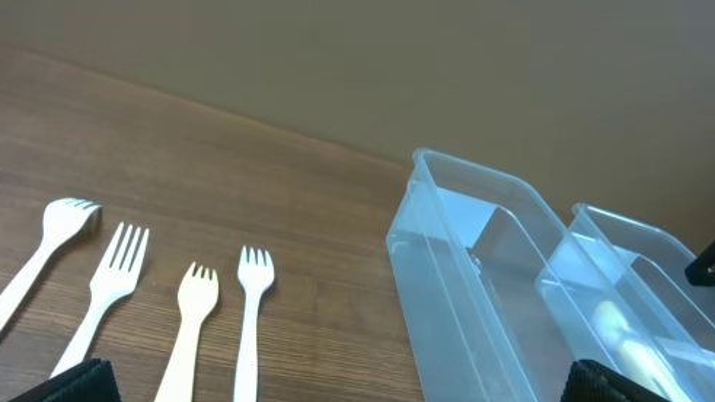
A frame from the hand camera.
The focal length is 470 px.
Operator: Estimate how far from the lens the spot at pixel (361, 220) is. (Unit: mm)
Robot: 489
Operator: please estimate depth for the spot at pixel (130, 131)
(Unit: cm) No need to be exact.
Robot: 47
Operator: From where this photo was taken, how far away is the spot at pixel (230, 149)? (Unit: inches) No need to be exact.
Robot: 20
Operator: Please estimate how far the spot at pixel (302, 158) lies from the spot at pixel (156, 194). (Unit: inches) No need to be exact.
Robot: 8
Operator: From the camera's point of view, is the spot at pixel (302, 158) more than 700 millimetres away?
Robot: No
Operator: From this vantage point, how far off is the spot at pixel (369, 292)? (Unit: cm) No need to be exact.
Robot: 40
